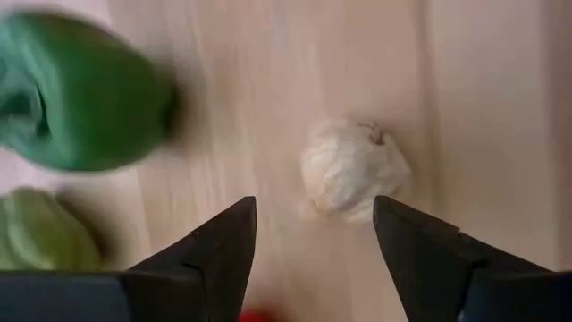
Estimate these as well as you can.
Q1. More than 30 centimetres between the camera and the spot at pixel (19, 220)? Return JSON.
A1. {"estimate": false}

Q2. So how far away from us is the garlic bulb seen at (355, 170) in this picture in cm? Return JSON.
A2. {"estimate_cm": 12.3}

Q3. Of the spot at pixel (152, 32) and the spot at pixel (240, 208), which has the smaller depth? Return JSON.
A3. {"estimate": "spot at pixel (240, 208)"}

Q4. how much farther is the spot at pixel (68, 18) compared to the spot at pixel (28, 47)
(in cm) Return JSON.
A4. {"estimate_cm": 2.1}

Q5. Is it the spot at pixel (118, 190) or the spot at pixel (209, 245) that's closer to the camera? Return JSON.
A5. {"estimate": "spot at pixel (209, 245)"}

